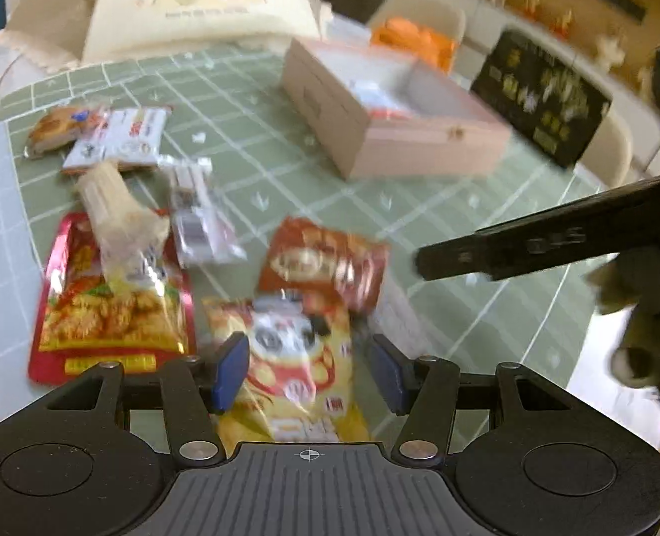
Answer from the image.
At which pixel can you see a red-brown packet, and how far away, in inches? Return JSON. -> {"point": [325, 262], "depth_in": 9.1}
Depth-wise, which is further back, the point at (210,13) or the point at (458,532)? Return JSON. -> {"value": "point at (210,13)"}
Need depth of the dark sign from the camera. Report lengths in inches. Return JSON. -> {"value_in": 19.7}
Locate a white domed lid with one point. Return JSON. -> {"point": null}
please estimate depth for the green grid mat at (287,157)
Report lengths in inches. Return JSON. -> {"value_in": 12.8}
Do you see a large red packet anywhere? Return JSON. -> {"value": true}
